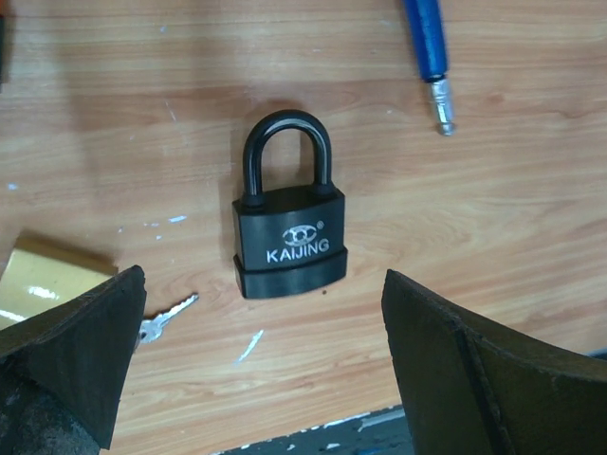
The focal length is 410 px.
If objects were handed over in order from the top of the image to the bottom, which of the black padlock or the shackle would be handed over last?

the black padlock

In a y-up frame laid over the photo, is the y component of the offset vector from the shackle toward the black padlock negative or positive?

negative

